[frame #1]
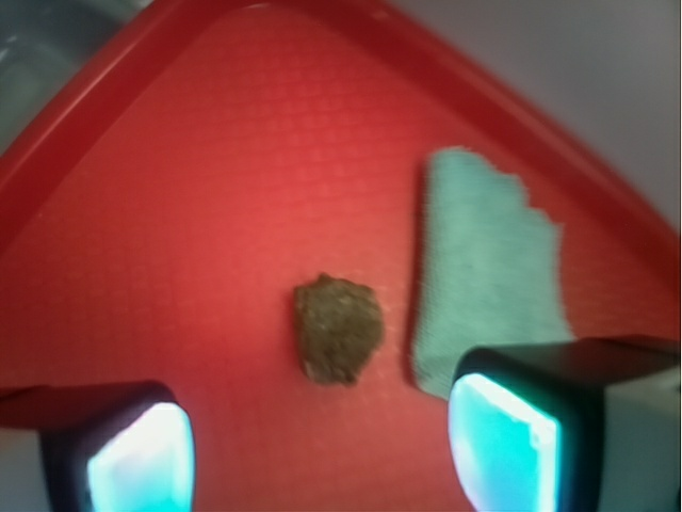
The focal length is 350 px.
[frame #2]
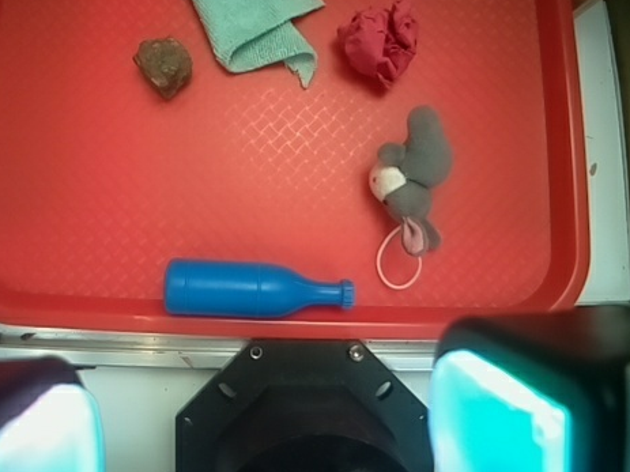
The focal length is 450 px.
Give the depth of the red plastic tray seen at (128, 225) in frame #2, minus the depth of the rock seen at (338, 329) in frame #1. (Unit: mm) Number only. 152
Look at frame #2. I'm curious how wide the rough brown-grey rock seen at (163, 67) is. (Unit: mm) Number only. 34
